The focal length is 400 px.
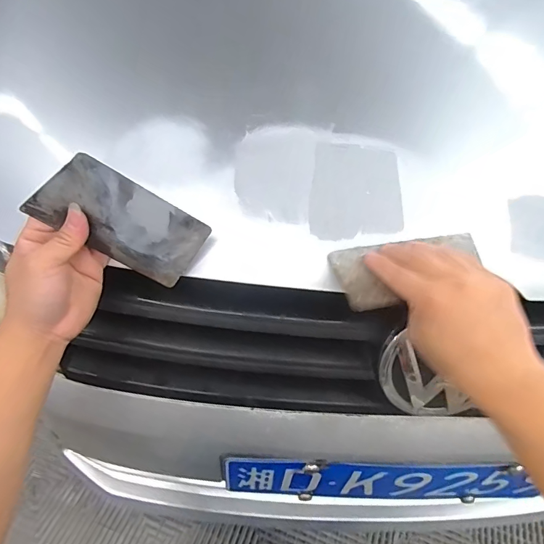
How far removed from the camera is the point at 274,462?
0.467 metres

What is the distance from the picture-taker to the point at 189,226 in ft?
1.052

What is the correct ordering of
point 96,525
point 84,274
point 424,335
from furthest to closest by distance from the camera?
point 96,525
point 84,274
point 424,335

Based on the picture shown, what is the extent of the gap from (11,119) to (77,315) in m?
0.235

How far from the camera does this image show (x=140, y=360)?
0.430m

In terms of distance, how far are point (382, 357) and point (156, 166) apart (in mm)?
285

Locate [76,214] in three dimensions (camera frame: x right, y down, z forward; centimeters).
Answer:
(-15.3, -4.5, 30.7)

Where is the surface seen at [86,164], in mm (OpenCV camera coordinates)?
(-139, -81, 295)

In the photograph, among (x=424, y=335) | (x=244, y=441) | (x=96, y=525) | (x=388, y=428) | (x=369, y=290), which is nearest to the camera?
(x=424, y=335)

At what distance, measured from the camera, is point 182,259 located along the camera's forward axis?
33.8 centimetres

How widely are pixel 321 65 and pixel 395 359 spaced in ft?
2.489

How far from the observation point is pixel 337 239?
1.180 ft

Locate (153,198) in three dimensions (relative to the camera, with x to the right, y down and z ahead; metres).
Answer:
(-0.092, -0.058, 0.307)

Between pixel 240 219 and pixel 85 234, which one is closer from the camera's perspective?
pixel 85 234

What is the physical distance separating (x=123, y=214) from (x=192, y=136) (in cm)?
10.7

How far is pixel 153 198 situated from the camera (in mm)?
308

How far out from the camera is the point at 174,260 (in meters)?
0.339

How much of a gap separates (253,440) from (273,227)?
1.534 feet

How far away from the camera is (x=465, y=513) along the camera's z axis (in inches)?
25.15

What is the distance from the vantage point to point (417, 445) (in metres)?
0.445

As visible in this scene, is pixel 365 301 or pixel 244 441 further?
pixel 244 441

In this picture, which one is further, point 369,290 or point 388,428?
point 388,428

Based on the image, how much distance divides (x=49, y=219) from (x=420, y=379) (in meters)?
0.371
